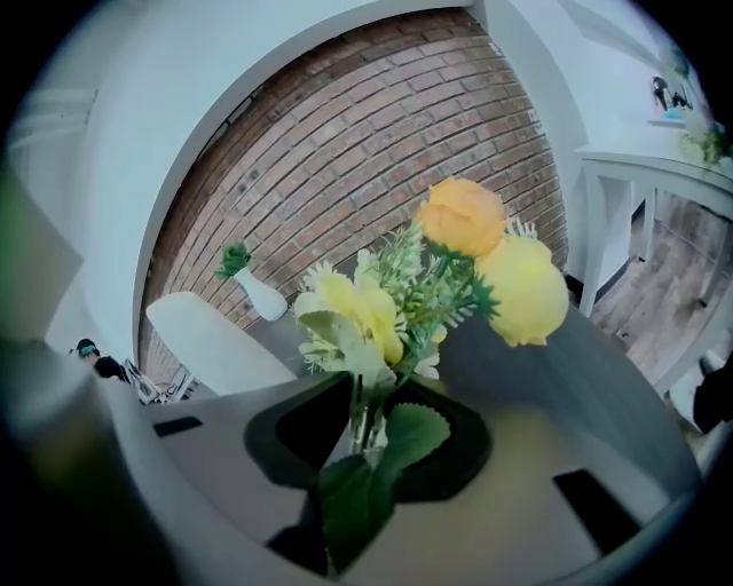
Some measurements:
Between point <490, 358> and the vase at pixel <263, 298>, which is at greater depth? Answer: the vase at pixel <263, 298>
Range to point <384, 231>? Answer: ~58 cm
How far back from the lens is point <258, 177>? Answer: ~48 cm
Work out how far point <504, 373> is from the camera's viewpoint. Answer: ~11 cm
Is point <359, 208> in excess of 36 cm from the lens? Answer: yes
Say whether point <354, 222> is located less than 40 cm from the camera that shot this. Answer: no
